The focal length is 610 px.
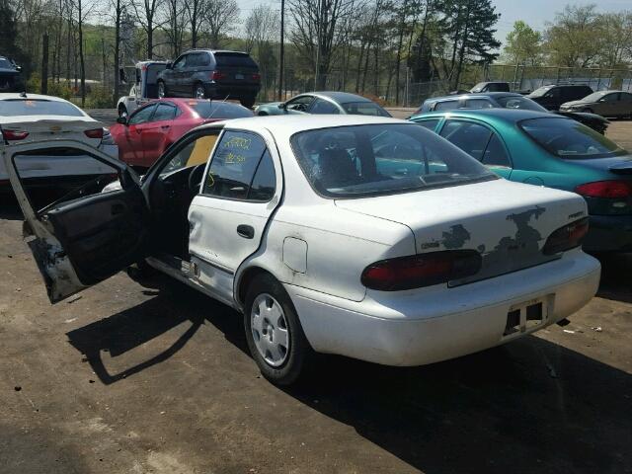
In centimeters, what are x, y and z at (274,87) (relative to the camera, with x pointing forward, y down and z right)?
(4784, -1171, -328)

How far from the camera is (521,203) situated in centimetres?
328

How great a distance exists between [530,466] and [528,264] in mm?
1044

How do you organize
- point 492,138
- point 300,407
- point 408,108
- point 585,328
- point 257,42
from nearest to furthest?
1. point 300,407
2. point 585,328
3. point 492,138
4. point 408,108
5. point 257,42

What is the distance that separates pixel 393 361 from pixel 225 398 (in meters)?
1.17

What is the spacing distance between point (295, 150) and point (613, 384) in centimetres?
240

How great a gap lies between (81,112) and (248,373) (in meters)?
6.69

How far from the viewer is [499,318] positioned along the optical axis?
307 centimetres

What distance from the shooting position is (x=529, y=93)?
31.8 meters

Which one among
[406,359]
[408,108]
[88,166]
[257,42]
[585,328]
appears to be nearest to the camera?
[406,359]

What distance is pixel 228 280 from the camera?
396cm

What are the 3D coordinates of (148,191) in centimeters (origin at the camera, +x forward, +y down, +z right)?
(501, -38, -137)

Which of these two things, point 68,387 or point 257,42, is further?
point 257,42

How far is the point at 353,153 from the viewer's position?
378cm

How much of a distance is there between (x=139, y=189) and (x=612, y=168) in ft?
12.8

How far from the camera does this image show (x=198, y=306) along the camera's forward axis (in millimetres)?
5129

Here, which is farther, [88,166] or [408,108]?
[408,108]

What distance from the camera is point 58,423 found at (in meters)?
3.32

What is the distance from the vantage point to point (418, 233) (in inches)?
113

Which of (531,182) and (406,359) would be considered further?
(531,182)

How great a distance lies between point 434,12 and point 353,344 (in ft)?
208

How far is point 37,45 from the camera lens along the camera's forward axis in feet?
159

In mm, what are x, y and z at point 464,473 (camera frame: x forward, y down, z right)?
(2809, 1086, 683)
